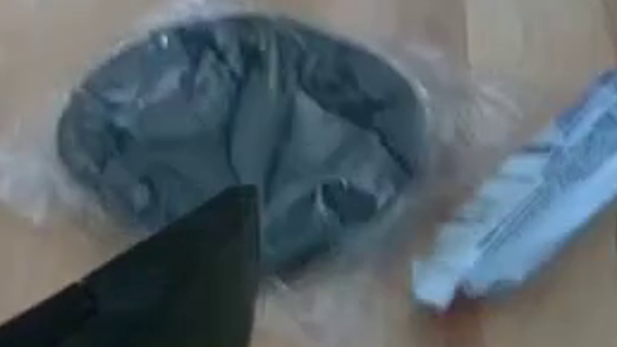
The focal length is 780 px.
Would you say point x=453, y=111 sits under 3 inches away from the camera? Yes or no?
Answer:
No.
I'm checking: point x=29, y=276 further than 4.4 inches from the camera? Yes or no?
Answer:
Yes.
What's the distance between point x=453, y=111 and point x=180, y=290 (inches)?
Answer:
5.4
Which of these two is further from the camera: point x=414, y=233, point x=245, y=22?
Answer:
point x=245, y=22
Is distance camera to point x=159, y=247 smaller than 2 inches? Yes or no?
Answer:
No.
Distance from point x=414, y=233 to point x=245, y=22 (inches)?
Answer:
3.1
